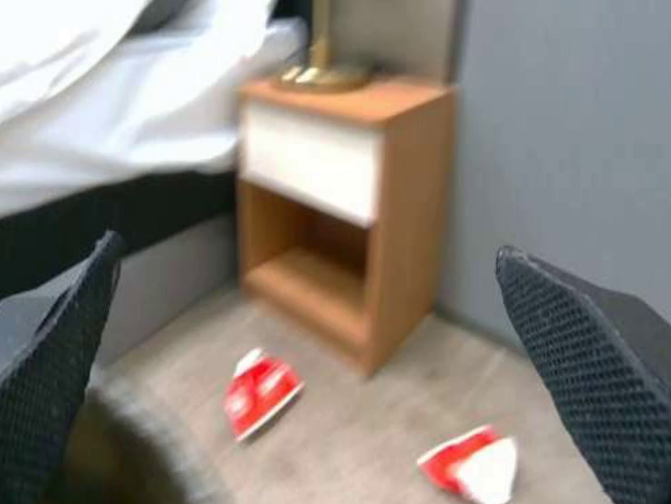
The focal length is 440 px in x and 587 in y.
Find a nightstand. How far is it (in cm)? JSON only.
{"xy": [348, 204], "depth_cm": 89.3}
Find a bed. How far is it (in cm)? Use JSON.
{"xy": [23, 105], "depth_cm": 72.1}
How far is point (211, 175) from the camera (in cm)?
110.7
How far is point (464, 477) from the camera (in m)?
0.757
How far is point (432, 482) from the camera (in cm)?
79.0
